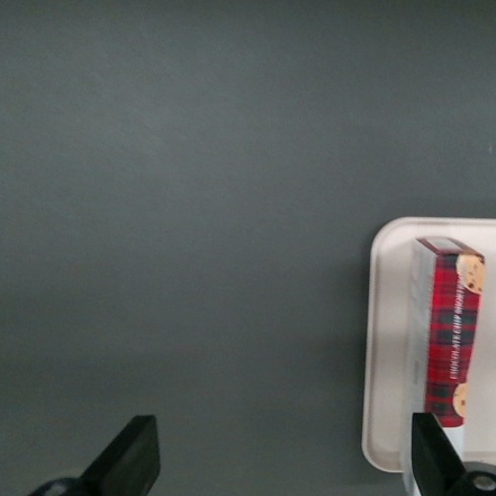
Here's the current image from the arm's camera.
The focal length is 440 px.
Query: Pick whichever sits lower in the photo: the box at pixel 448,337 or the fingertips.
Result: The fingertips.
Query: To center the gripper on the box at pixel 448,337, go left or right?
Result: Right.
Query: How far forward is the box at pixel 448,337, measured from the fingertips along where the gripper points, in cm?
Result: 14.5 centimeters.
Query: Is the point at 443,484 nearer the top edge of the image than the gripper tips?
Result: No.
